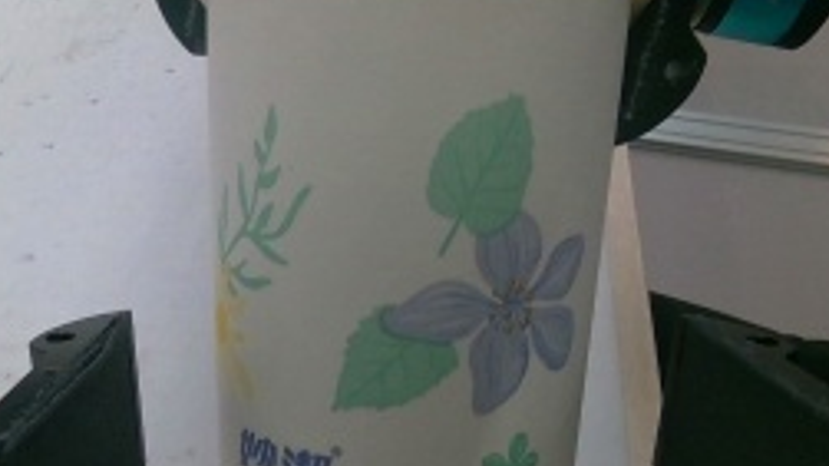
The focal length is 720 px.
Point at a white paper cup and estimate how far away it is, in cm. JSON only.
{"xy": [417, 67], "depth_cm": 7.9}
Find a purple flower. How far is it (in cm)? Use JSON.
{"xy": [523, 322], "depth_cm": 8.8}
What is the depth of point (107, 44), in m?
0.302
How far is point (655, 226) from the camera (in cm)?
96.3
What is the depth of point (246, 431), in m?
0.095
